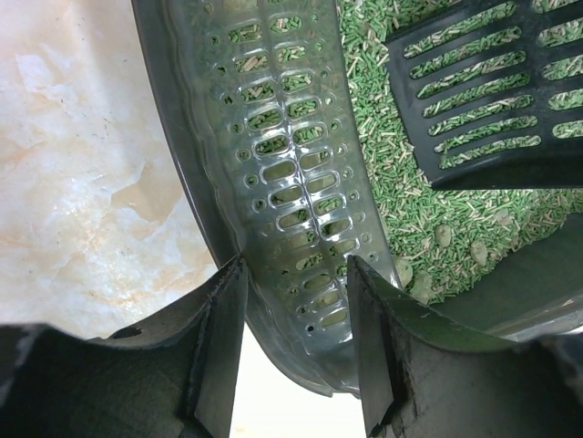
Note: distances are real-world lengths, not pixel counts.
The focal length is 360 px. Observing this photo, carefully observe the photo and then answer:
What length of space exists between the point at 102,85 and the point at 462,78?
0.191 metres

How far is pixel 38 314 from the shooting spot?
199mm

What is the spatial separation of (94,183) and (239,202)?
10.3cm

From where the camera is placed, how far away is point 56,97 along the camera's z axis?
0.580 ft

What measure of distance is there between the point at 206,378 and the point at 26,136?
17.0 centimetres

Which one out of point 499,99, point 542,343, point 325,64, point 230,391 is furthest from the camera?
point 499,99

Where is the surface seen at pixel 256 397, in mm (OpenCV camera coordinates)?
(-28, 123, 246)

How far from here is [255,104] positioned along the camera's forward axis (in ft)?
0.426

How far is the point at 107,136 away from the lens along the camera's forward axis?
0.611 ft

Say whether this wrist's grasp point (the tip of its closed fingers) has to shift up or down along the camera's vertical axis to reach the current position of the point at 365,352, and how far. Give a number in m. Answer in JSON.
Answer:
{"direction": "down", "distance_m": 0.022}

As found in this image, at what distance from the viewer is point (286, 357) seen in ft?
0.519

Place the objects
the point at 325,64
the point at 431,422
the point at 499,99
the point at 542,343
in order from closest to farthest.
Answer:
the point at 542,343, the point at 431,422, the point at 325,64, the point at 499,99

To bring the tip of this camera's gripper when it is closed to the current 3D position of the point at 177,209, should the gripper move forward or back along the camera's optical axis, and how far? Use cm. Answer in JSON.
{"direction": "forward", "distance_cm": 5.5}

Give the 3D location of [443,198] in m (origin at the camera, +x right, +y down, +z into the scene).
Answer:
(0.091, -0.013, 0.219)

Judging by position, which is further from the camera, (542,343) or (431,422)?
(431,422)

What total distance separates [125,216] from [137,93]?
0.219 ft

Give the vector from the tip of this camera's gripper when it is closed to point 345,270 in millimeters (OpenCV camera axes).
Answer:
(21, 3, 6)

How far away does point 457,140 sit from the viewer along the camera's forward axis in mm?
205

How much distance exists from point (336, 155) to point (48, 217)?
0.158 m

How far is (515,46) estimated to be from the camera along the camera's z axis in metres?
0.181

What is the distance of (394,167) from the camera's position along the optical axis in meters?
0.210

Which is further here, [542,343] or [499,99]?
[499,99]

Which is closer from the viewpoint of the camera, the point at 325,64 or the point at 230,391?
the point at 230,391

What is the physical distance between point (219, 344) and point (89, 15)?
0.174 m

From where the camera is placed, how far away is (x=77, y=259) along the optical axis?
197 millimetres

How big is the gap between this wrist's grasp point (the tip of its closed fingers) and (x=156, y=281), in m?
0.105

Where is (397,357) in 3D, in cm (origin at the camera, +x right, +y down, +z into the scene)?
(2.2, 3.0, 7.6)
